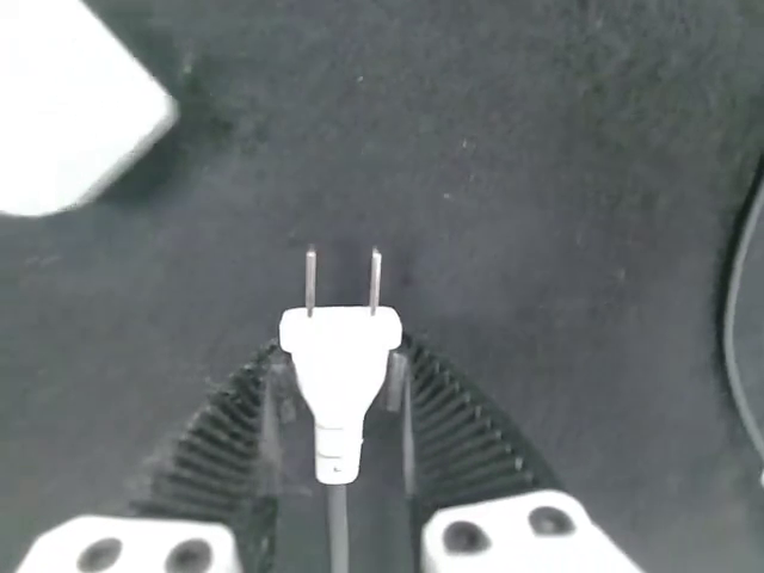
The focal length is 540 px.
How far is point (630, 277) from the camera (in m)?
0.145
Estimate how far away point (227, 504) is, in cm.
8.3
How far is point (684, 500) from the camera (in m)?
0.182
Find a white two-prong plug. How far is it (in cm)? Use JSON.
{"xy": [338, 345], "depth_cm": 11.3}
